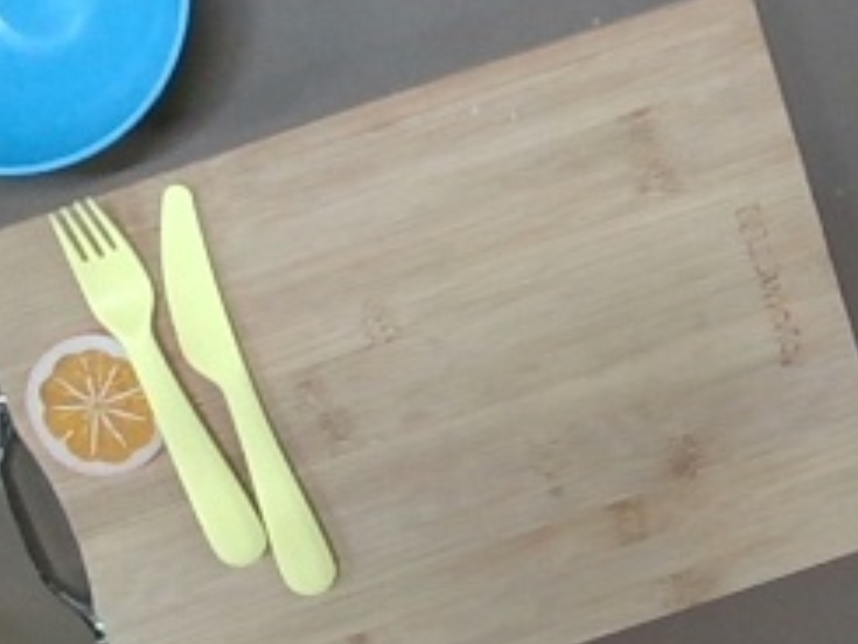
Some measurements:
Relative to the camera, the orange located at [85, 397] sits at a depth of 533 mm.
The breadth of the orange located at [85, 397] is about 46 mm.
